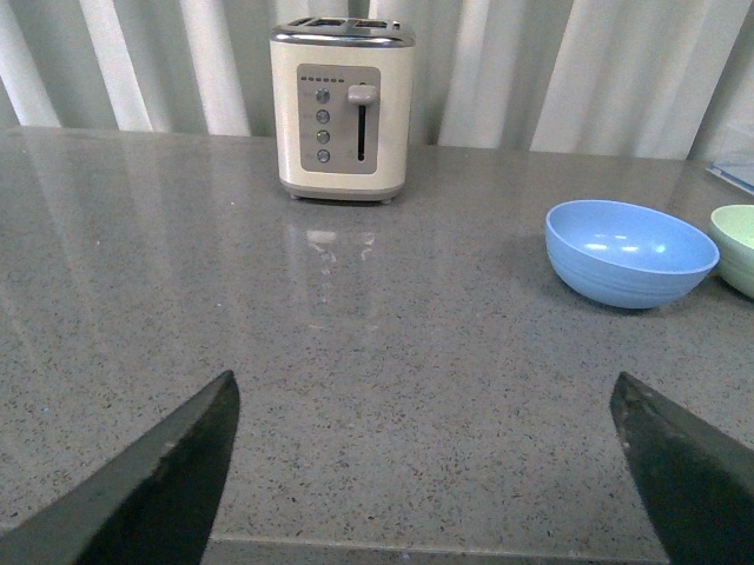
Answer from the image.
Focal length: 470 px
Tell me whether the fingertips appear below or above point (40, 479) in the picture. The fingertips appear above point (40, 479) in the picture.
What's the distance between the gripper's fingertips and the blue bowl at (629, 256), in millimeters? About 403 millimeters straight-line.
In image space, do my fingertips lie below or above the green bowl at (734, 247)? The fingertips appear below the green bowl at (734, 247) in the frame.
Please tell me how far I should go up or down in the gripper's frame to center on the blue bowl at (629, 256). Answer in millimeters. The TCP, moving up or down in the gripper's own frame to center on the blue bowl at (629, 256), needs to go 120 millimeters down.
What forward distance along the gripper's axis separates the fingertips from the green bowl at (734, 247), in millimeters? Around 276 millimeters to go.
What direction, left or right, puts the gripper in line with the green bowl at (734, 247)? For the green bowl at (734, 247), it's right.
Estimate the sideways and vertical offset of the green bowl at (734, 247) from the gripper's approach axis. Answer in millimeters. It's 290 millimeters to the right and 95 millimeters down in the gripper's frame.
